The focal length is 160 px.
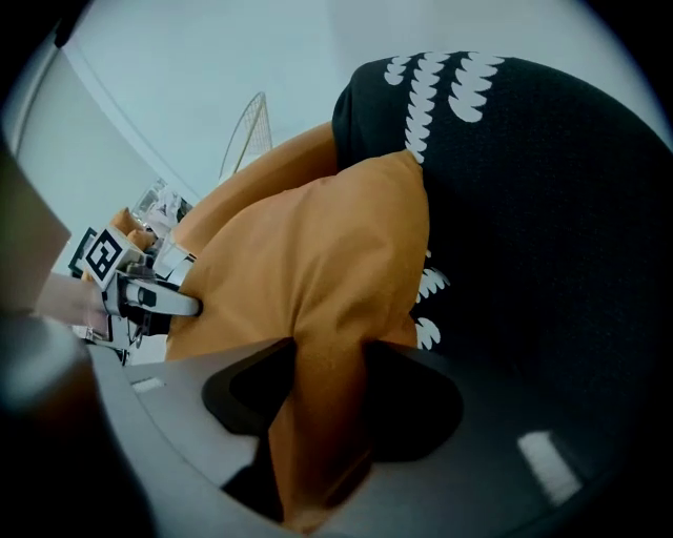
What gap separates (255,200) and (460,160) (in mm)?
405

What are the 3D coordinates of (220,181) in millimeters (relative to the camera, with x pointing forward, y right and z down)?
(728, -629, -476)

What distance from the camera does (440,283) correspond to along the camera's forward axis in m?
0.256

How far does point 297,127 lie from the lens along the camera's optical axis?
76.1cm

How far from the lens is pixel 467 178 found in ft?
0.438

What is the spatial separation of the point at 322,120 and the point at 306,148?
53.9 cm

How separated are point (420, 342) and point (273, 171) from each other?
0.454 meters

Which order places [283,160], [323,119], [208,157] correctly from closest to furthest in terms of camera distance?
[283,160] < [323,119] < [208,157]

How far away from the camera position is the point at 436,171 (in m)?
0.166

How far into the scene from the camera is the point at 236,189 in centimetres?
34.1

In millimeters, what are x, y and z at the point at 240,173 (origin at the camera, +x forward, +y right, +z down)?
(344, -236, -236)

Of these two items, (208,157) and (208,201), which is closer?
(208,201)

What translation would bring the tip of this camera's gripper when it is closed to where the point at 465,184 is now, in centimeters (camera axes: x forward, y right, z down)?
(3.3, 15.9, -14.6)

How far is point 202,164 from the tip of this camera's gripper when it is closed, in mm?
1353

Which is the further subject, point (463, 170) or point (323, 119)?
point (323, 119)

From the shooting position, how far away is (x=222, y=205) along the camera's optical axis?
1.136 feet

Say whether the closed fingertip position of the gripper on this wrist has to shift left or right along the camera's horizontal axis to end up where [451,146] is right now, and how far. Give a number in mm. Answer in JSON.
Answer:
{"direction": "right", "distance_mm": 145}

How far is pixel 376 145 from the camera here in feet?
0.791

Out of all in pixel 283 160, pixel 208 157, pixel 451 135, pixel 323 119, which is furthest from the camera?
pixel 208 157

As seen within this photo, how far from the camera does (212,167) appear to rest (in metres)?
0.851

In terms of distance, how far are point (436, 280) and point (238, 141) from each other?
1243mm

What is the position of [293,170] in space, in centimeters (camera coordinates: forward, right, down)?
(34.7, -9.3, -23.0)

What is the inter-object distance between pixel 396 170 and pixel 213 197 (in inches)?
17.23

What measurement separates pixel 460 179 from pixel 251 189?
406mm

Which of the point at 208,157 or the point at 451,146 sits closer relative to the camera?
the point at 451,146

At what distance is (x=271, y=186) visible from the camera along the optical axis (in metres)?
0.351
